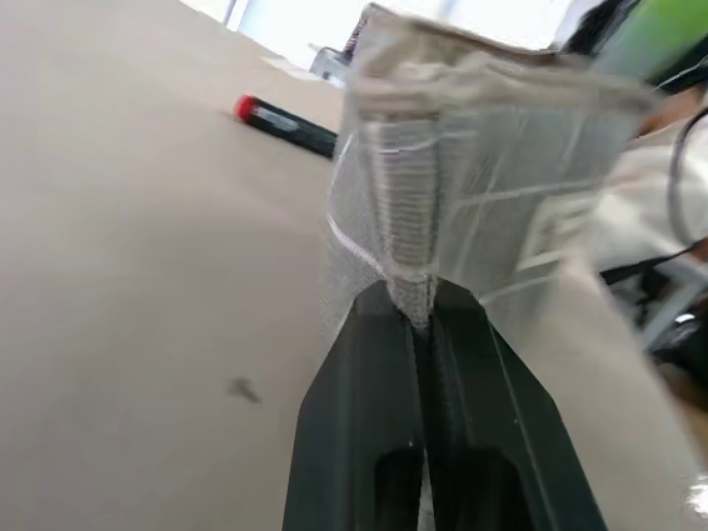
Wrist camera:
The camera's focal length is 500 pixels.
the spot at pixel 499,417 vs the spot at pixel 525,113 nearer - the spot at pixel 499,417
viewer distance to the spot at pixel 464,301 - 74 mm
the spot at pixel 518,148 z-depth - 99 mm
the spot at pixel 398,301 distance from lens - 75 mm
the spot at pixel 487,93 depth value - 86 mm
